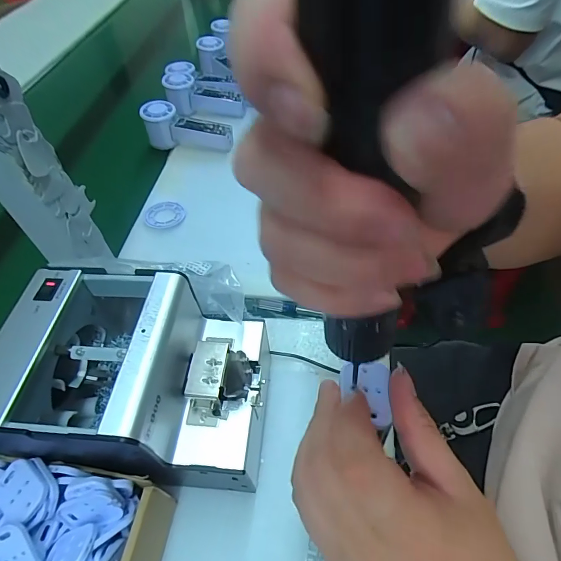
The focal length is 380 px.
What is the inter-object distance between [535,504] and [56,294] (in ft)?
1.243

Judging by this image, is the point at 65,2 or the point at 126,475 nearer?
the point at 126,475

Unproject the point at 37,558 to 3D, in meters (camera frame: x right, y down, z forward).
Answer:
(-0.155, 0.178, 0.241)

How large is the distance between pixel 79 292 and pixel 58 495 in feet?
0.476

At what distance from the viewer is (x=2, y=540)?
0.789ft

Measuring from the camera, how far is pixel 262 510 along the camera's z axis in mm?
310

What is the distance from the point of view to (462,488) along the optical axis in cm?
18.1

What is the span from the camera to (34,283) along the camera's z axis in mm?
292

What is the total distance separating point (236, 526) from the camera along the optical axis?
302 millimetres

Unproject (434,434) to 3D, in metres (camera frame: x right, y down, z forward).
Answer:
(0.078, 0.078, 0.191)

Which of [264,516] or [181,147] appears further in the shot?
[181,147]

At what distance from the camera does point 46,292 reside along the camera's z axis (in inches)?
11.18

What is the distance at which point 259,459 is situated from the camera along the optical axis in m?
0.332

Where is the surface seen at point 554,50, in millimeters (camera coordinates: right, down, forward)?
(466, -391, 641)

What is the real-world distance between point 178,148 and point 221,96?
0.139m

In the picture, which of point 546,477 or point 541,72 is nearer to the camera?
point 546,477

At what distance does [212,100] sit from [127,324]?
0.510 metres

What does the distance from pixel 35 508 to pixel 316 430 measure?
0.200 meters

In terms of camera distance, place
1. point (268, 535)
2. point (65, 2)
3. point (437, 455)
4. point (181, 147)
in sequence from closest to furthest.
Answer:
point (437, 455), point (268, 535), point (181, 147), point (65, 2)

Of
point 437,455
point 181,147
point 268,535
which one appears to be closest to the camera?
point 437,455

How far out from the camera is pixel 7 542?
0.240m

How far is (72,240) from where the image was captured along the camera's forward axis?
35.1 cm

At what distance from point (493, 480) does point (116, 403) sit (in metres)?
0.346
